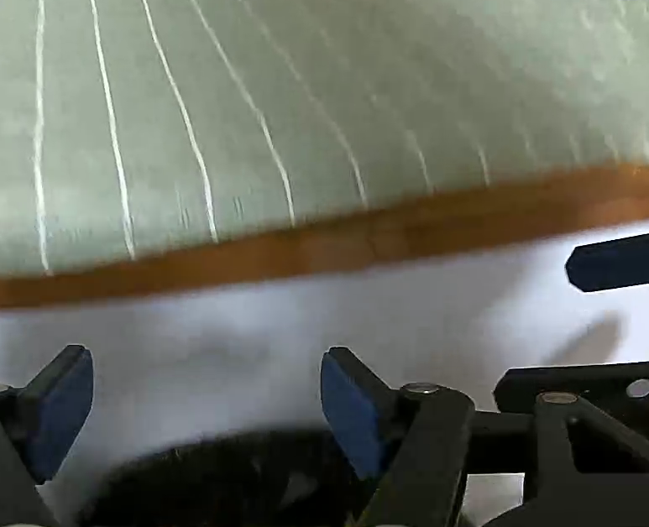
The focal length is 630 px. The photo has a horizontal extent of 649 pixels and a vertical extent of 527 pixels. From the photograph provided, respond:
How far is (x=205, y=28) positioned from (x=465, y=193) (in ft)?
0.533

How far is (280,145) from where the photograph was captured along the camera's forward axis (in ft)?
0.791

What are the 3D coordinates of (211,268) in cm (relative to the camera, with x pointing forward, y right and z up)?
(27.3, -4.9, -0.2)

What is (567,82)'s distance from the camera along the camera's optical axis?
1.111 feet

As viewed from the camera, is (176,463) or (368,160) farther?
(176,463)

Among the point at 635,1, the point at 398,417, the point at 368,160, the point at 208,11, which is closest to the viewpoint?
the point at 398,417

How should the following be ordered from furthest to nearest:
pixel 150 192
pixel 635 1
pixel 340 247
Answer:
pixel 635 1 → pixel 340 247 → pixel 150 192

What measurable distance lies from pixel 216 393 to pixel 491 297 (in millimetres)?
186

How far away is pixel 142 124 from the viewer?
0.782 ft

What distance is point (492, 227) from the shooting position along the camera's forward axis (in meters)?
0.315

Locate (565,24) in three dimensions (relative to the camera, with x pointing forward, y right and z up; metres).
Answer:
(0.416, 0.184, 0.168)

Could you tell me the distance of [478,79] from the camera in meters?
0.314

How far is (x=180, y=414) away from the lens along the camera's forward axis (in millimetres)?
381

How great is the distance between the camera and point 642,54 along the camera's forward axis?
0.407 meters

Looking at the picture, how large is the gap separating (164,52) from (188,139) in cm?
7.7

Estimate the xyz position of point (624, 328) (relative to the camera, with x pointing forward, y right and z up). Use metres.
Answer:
(0.492, 0.258, -0.059)

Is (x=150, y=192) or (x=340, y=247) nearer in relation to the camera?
(x=150, y=192)

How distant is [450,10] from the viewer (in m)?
0.388

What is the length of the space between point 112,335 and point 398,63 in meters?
0.204

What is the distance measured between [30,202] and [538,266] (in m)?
0.315

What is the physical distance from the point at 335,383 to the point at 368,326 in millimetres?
252

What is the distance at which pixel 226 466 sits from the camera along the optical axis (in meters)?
0.416
